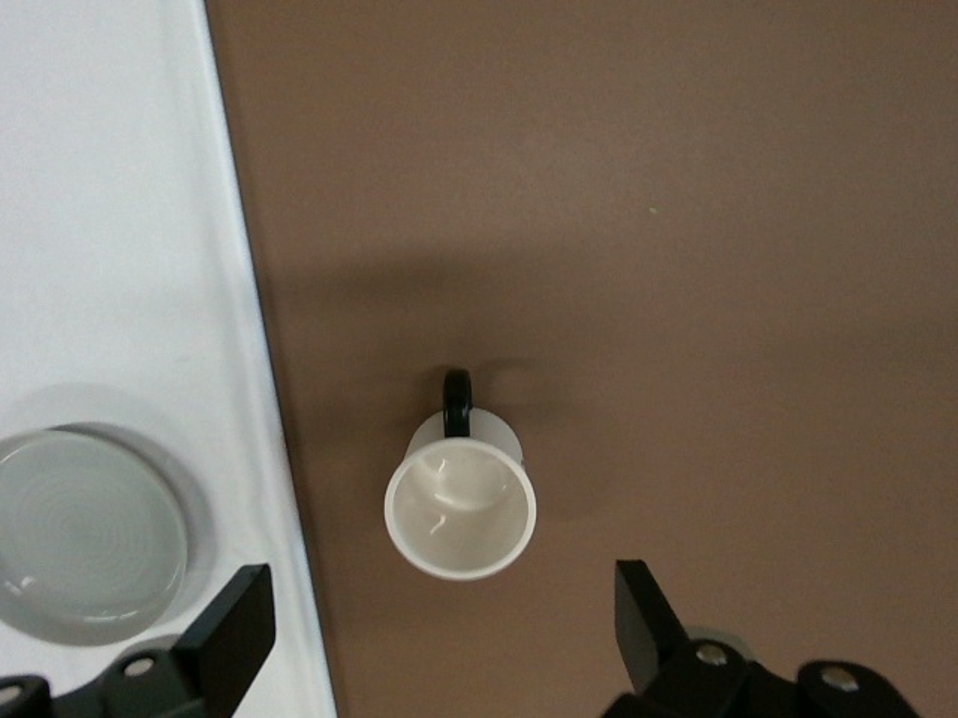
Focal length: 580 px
How far away from the viewer does the black handle at <457, 388> sit (cm)?
Approx. 40.6 centimetres.
How long would a straight line from the cup at <460, 497> to the black handle at <457, 388> be (cm)?
Approx. 9.9 centimetres.
Edge to edge, how wide is the cup at <460, 497> (cm)?
Approx. 9.2 centimetres.
